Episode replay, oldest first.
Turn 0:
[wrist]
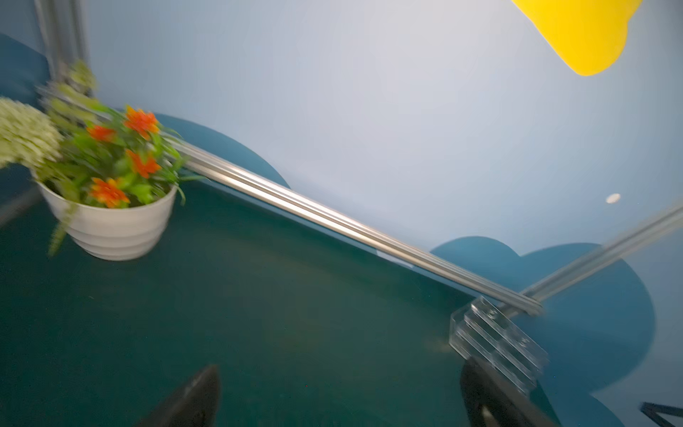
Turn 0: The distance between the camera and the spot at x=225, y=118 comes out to 16.8 inches.
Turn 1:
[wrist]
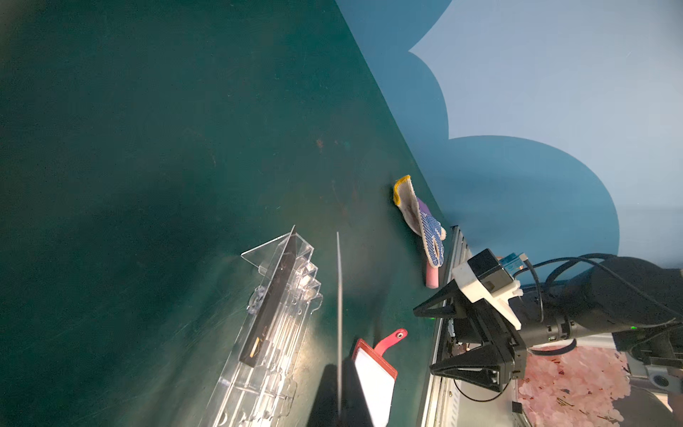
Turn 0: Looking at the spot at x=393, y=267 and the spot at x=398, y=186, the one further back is the spot at x=393, y=267.
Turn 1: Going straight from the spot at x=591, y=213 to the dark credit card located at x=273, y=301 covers 30.2 inches.
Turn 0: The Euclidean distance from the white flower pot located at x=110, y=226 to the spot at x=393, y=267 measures 21.8 inches.
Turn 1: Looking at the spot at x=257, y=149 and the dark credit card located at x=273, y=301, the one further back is the spot at x=257, y=149.
